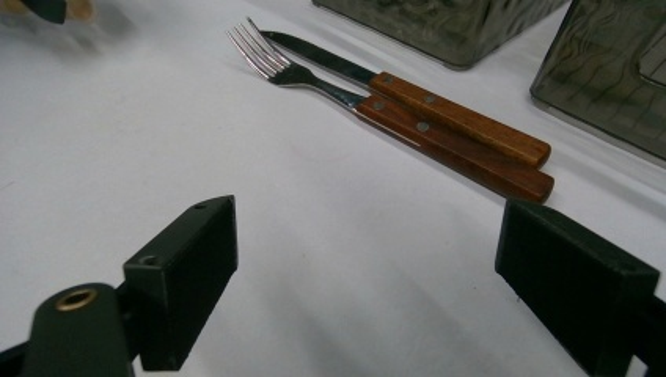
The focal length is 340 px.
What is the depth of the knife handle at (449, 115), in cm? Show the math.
Physical size ≈ 9.6 cm
Edge pixels: (370, 80), (547, 158)
Size in the image = √((547 − 370)² + (158 − 80)²) = 193 px
Distance from the camera = focal length × physical size ÷ size in the image = 340 × 9.6 ÷ 193 = 16.9 cm
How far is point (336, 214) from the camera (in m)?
0.148
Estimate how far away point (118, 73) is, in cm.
23.0
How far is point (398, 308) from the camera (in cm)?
12.1
